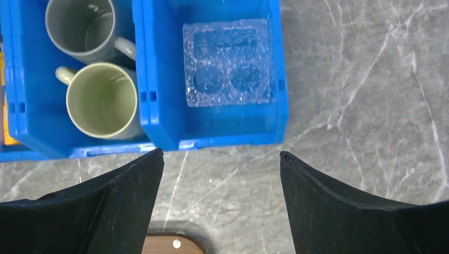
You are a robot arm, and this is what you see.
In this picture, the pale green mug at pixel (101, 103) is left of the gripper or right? Left
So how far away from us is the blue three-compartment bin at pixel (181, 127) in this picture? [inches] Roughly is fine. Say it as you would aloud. Thirteen inches
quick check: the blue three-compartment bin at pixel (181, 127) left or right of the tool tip Left
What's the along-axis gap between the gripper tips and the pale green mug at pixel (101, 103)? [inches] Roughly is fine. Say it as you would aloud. Six inches
